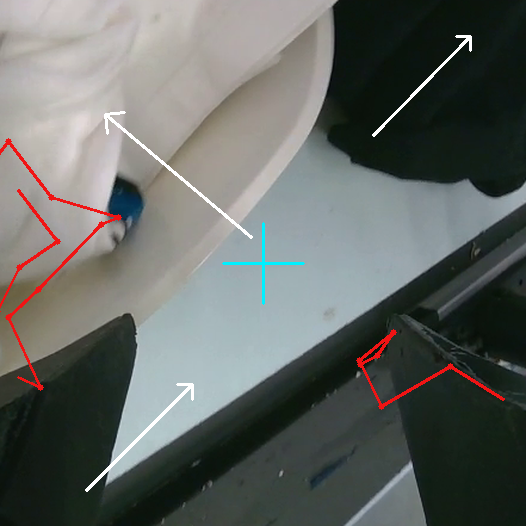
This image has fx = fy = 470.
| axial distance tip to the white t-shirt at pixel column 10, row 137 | 3.4 cm |
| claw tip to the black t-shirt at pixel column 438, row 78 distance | 17.7 cm |
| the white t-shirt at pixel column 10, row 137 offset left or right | 7.2 cm left |
